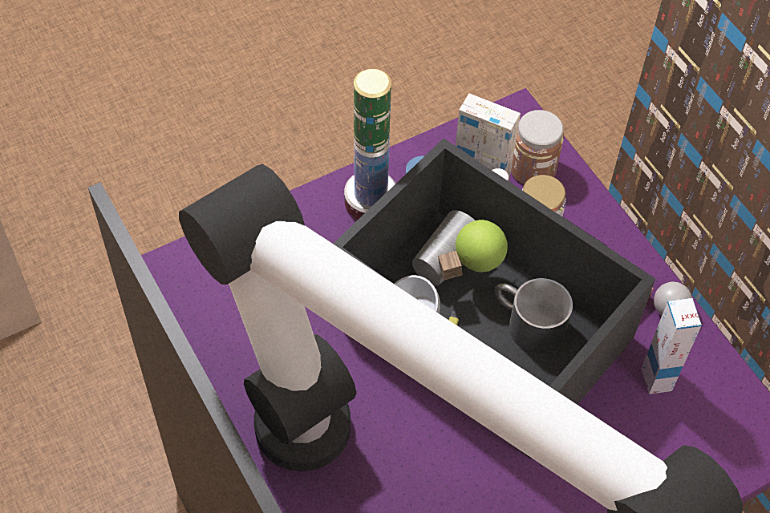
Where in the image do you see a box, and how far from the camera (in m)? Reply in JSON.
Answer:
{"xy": [488, 132], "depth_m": 1.968}

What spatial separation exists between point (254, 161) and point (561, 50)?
2.919ft

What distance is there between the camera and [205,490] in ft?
7.07

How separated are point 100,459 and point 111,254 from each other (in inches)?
39.71

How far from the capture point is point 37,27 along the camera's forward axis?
3.49 m

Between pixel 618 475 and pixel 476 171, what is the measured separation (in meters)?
0.60

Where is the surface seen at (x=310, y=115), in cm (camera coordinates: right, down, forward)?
(-19.3, -36.5, 334.3)

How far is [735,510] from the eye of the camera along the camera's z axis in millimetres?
1470

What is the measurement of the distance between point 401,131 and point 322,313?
1.83 m

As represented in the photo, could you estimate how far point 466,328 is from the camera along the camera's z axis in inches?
76.94

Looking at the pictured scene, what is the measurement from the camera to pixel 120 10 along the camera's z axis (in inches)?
138.96

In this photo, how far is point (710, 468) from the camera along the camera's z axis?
4.817 ft

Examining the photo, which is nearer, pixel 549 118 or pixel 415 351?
pixel 415 351

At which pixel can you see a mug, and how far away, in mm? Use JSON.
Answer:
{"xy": [537, 313], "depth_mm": 1966}

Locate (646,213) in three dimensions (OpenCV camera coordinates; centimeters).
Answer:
(52.7, -8.7, 261.5)

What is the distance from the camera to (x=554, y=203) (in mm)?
1938

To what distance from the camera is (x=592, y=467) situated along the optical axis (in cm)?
146.9

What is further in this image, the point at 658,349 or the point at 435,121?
the point at 435,121
